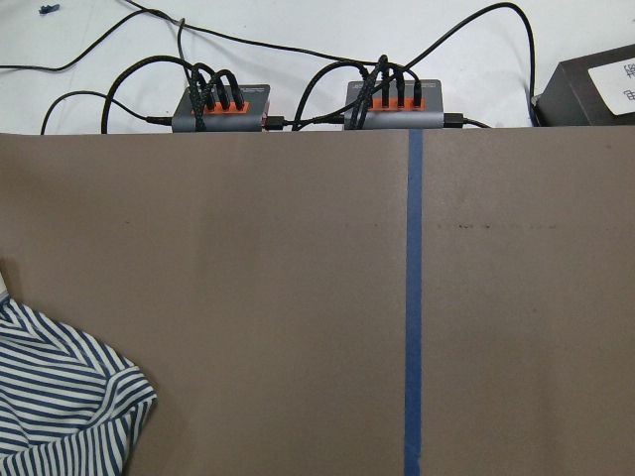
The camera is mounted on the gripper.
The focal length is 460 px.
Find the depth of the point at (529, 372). roughly 28.3cm
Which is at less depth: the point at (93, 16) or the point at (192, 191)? the point at (192, 191)
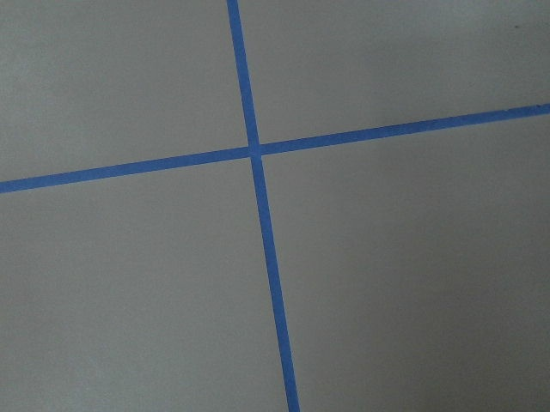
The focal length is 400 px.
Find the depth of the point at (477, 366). roughly 36.4cm
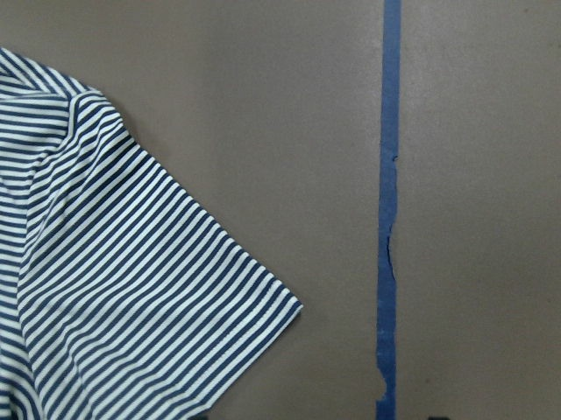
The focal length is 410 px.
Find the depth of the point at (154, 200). roughly 24.9cm
